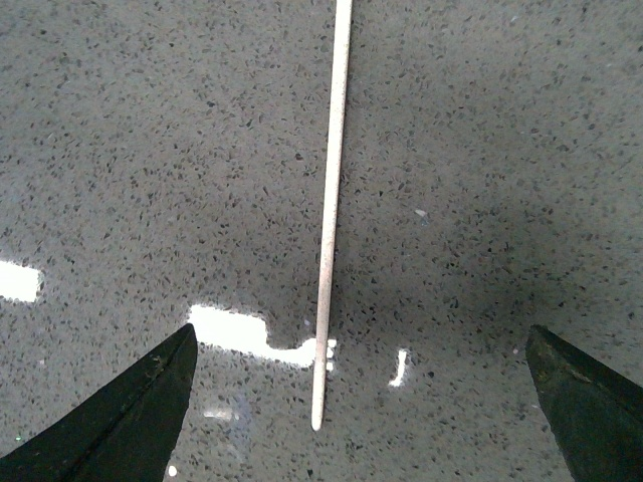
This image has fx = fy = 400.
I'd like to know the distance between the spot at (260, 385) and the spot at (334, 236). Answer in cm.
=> 7.7
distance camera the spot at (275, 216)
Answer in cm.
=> 18.4
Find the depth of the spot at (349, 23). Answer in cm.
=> 17.6
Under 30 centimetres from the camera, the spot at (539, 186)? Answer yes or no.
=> yes
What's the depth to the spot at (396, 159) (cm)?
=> 17.9
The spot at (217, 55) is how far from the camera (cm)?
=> 18.6
